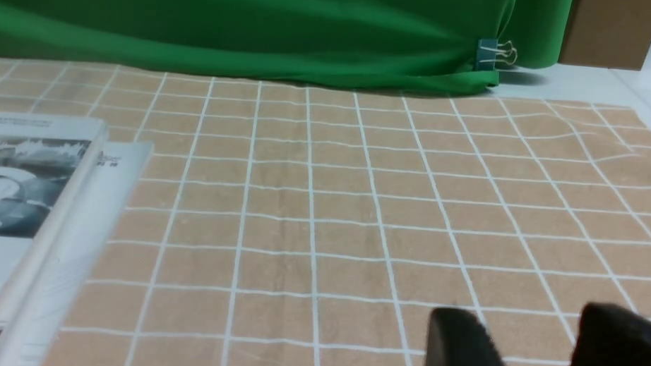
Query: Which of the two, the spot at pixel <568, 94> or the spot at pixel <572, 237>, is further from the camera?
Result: The spot at pixel <568, 94>.
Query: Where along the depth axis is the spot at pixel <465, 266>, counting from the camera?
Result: 15.3 in.
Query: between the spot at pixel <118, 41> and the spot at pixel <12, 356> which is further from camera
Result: The spot at pixel <118, 41>.
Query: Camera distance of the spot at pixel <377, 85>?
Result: 24.4 in.
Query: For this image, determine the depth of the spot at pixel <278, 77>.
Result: 24.5 in.
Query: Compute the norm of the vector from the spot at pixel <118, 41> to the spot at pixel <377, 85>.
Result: 10.2 in.
